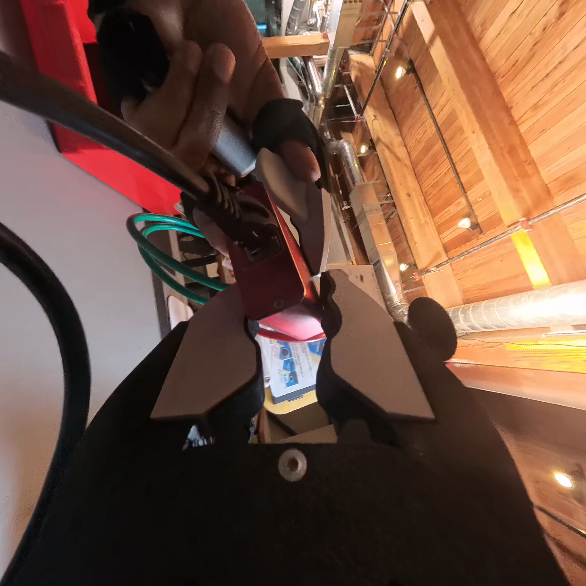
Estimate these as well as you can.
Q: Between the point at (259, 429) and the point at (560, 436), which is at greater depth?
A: My answer is the point at (560, 436).
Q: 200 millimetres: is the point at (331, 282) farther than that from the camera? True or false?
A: false
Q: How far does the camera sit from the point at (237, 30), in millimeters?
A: That's 132 millimetres.
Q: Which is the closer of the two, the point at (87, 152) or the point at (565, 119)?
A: The point at (87, 152) is nearer the lens.
